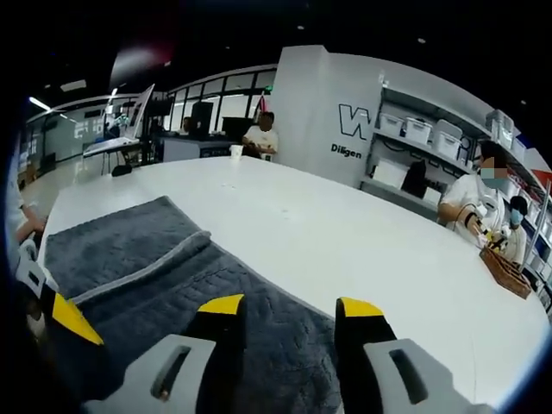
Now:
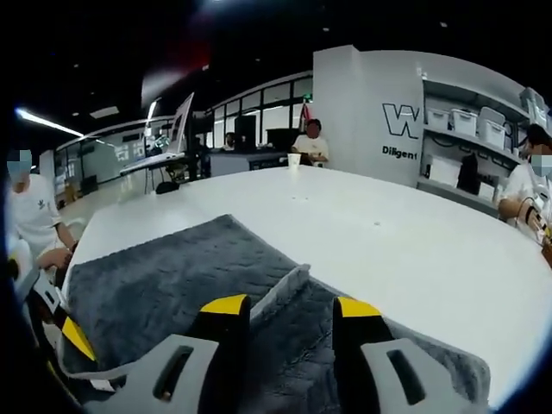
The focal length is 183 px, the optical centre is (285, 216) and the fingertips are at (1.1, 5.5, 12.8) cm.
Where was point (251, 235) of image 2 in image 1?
[179, 212]
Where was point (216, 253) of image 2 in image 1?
[153, 223]
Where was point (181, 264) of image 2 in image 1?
[128, 230]
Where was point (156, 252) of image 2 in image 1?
[111, 222]
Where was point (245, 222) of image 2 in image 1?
[177, 203]
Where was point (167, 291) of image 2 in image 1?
[118, 247]
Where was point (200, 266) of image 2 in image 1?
[142, 231]
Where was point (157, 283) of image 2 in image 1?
[111, 242]
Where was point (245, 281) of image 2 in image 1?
[169, 241]
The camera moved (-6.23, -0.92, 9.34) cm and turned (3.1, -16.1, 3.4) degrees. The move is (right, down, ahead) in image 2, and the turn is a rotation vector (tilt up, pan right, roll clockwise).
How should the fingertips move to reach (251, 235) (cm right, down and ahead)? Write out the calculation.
Match in image 1: (179, 212)
Lens distortion: too large to triangulate
Depth ≈ 27.8 cm
Right of the camera ≈ -5.3 cm
Down from the camera ≈ 3.0 cm
Offset = (right, down, depth) − fingertips = (-5.3, 3.0, 27.8) − (1.1, 5.5, 12.8) = (-6.4, -2.5, 15.0) cm
Between the fingers? no
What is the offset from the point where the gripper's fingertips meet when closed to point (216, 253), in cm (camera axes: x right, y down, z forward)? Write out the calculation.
Match in image 1: (153, 223)
Lens distortion: noticeable, but triangulation still works here
With the camera's turn undone = (153, 223) rotated by (-3.1, 16.1, -3.4) degrees = (220, 237)
Shift in y = 237 − 253 = -16 px
Pixels from centre = 237 − 216 = 21 px
Depth = (focal length × move down − pixels from centre × move ahead) ÷ shift = (183 × (-0.92) − 21 × 9.34) ÷ (-16) = (-168.36 − 196.14) ÷ (-16) = -364.5 ÷ (-16) = 22.8 cm
Right of the camera ≈ -9.3 cm
Down from the camera ≈ 4.9 cm
Offset = (right, down, depth) − fingertips = (-9.3, 4.9, 22.8) − (1.1, 5.5, 12.8) = (-10.4, -0.6, 10.0) cm
Between the fingers? no
